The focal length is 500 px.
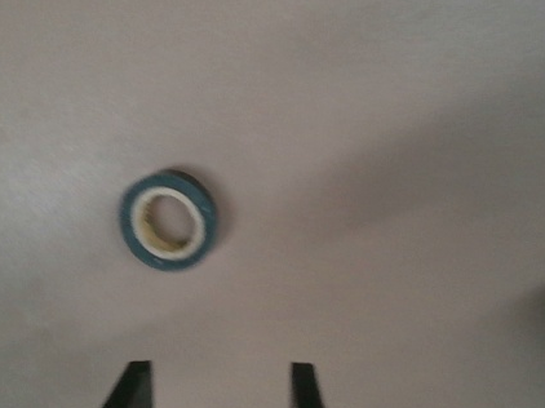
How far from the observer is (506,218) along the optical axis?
282 mm

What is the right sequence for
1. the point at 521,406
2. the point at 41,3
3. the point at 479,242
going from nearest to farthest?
the point at 41,3 < the point at 479,242 < the point at 521,406

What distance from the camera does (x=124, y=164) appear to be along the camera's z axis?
0.891 feet

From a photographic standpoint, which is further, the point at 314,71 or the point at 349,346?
the point at 349,346

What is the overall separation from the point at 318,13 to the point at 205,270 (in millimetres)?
151

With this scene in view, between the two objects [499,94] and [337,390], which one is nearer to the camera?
[499,94]

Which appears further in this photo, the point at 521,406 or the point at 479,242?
the point at 521,406

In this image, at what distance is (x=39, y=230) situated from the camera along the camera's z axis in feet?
0.911

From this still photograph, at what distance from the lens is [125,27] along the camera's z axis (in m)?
0.258

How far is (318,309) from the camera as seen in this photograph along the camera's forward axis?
291mm

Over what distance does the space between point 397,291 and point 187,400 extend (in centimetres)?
14.3

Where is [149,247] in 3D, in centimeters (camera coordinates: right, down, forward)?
(-6.7, 2.3, 26.6)

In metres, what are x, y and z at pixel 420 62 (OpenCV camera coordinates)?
(0.076, -0.073, 0.265)

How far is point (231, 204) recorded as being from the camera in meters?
0.278

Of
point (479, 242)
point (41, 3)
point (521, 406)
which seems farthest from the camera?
point (521, 406)

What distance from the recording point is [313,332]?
0.294 metres

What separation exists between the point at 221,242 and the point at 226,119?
0.068 metres

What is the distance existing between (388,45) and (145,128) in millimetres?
134

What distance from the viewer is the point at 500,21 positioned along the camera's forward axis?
10.29 inches

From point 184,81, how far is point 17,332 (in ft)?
0.586

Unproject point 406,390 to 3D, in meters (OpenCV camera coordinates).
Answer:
(0.081, 0.113, 0.302)

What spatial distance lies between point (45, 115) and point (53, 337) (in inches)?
5.15

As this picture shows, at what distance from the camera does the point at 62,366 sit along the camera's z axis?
0.968 ft
